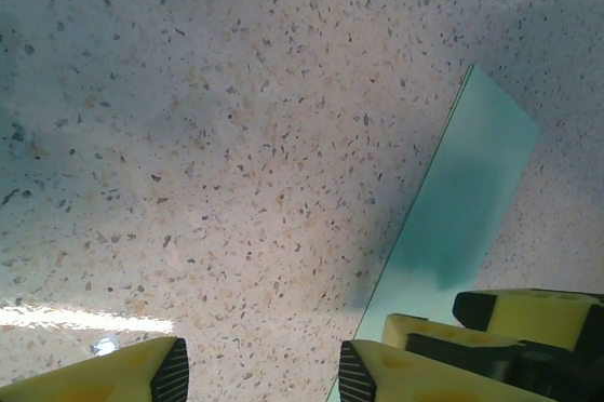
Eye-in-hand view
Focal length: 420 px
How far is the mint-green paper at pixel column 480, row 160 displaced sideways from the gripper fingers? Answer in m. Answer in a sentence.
The left/right displacement of the mint-green paper relative to the tool tip is 0.123 m right.

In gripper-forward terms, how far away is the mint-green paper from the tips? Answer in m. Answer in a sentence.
Along the tool axis, the mint-green paper sits beyond the tool tip by 0.161 m.

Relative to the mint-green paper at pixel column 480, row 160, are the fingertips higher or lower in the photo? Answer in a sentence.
In the photo, the fingertips appear lower than the mint-green paper at pixel column 480, row 160.

